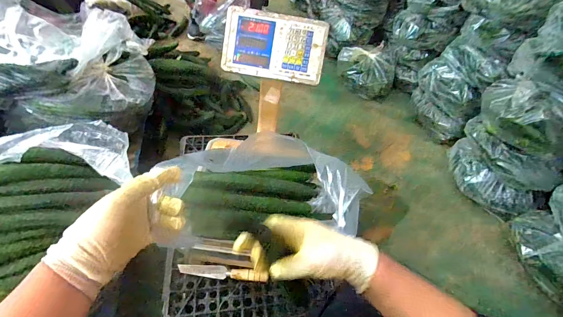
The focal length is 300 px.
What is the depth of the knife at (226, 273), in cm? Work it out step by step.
Edge pixels: (178, 269), (268, 276)
Physical span across the line of sight ≈ 20.4 cm
Apparent span = sqrt((268 - 178)^2 + (276 - 269)^2) = 90 px
Distance = focal length * physical span / apparent span = 300 * 20.4 / 90 = 68.0 cm
